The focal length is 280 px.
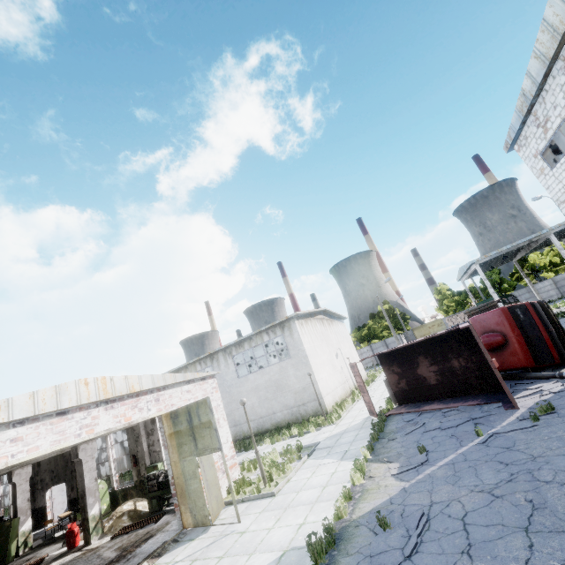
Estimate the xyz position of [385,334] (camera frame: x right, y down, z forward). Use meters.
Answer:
(19.28, 9.68, 52.97)

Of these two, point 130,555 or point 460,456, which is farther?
point 130,555

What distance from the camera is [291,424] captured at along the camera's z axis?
73.4ft

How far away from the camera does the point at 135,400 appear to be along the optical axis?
409 inches

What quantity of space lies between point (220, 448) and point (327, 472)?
4.17m

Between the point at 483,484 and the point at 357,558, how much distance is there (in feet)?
10.9

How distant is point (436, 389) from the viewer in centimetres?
1413

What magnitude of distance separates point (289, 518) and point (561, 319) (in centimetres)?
3139

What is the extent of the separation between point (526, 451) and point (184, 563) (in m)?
9.52

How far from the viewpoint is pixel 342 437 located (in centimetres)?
1423

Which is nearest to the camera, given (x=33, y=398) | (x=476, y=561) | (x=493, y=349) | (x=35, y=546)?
(x=476, y=561)

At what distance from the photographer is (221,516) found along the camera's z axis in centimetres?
1002

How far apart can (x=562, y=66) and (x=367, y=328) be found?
1938 inches

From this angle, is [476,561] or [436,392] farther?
[436,392]

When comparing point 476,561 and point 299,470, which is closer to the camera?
point 476,561

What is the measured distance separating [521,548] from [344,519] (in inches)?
150

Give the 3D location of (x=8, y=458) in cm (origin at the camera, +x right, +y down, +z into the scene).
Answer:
(-683, 439, 704)

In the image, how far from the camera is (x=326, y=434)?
16.0 m

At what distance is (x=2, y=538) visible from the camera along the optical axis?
44.9 feet

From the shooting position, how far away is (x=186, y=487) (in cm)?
998

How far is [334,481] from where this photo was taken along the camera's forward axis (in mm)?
9484

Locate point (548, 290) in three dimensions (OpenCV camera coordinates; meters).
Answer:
(45.46, 1.43, 48.25)

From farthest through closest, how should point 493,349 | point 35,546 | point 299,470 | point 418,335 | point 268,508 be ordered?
point 418,335, point 35,546, point 493,349, point 299,470, point 268,508
